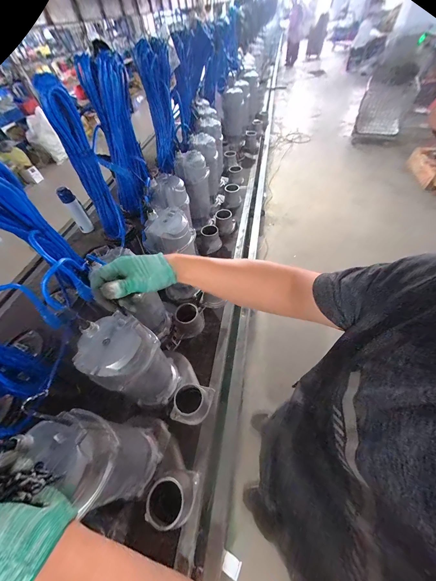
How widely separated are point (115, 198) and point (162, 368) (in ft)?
1.843

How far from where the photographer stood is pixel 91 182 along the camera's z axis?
543 mm

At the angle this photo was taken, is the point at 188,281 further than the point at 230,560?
No

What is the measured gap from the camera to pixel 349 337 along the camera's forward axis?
30.5 centimetres

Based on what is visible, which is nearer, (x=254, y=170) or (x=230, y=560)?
(x=230, y=560)

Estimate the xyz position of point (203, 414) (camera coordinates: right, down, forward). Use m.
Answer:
(-0.037, 0.323, 0.563)

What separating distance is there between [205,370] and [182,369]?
0.440ft

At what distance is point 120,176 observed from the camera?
668 mm

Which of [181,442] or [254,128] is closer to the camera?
[181,442]

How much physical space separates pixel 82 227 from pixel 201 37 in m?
1.176

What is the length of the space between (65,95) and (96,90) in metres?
0.142

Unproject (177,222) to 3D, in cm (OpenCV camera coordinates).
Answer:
(-11.1, -18.5, 58.6)

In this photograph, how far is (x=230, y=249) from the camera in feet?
3.651

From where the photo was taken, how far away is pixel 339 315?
11.84 inches

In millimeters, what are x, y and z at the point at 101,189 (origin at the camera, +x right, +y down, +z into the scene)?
(-304, -264, 566)

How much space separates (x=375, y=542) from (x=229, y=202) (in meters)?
1.191

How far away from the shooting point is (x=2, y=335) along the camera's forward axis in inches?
41.56

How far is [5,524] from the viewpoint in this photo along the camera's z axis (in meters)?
0.203

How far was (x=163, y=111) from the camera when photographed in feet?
2.599

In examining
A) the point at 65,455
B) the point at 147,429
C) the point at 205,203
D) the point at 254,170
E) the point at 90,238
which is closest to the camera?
the point at 65,455

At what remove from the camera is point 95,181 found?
546mm

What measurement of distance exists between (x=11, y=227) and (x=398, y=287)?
560mm

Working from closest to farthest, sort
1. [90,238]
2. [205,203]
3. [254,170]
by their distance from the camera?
1. [205,203]
2. [90,238]
3. [254,170]
